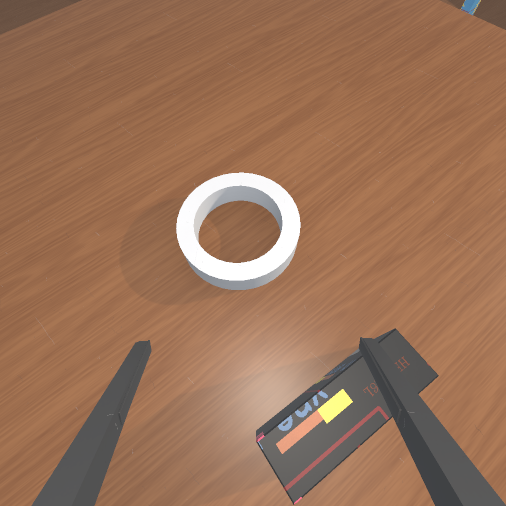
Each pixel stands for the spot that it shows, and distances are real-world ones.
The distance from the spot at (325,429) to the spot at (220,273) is 12.5 centimeters.
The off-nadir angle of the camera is 24°.
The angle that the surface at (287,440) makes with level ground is 0°.
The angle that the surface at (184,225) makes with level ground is 0°.
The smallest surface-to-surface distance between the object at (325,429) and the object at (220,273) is 8.1 centimeters.
